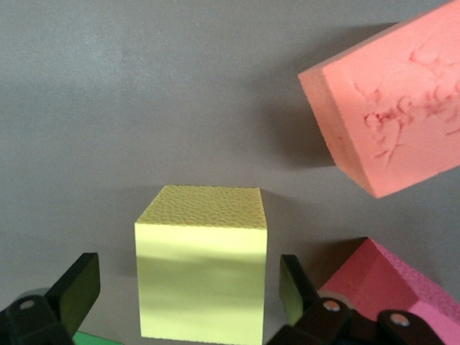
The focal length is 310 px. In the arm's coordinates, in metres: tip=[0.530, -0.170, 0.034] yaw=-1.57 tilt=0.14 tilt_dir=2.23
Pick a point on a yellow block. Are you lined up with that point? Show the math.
Yellow block: pixel (200, 270)
Where the gripper would land: (189, 274)
Offset right in the image ≈ 0.010 m
Offset up in the image ≈ 0.016 m
Image right, in the arm's axes = (cos(yaw), sin(yaw)) = (cos(-1.57), sin(-1.57)) = (0.001, -1.000)
Image up, in the arm's axes = (-sin(yaw), cos(yaw)) = (1.000, 0.001)
Move = offset right * image right + offset up * image up = 0.010 * (0.001, -1.000) + 0.016 * (1.000, 0.001) = (0.016, -0.010) m
Goal = tip + move = (0.530, -0.170) + (0.016, -0.010) = (0.546, -0.180) m
Distance to move = sqrt(0.016^2 + (-0.010)^2) = 0.019 m
Lined up (within 0.02 m)? 0.019 < 0.02, so yes
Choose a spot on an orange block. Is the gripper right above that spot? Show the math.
Orange block: pixel (392, 119)
Where the gripper would land: (189, 274)
Offset right in the image ≈ 0.088 m
Offset up in the image ≈ 0.082 m
Image right, in the arm's axes = (cos(yaw), sin(yaw)) = (cos(-1.57), sin(-1.57)) = (0.001, -1.000)
Image up, in the arm's axes = (-sin(yaw), cos(yaw)) = (1.000, 0.001)
Move = offset right * image right + offset up * image up = 0.088 * (0.001, -1.000) + 0.082 * (1.000, 0.001) = (0.082, -0.088) m
Goal = tip + move = (0.530, -0.170) + (0.082, -0.088) = (0.612, -0.258) m
Distance to move = sqrt(0.082^2 + (-0.088)^2) = 0.120 m
Lined up (within 0.02 m)? 0.120 >= 0.02, so no
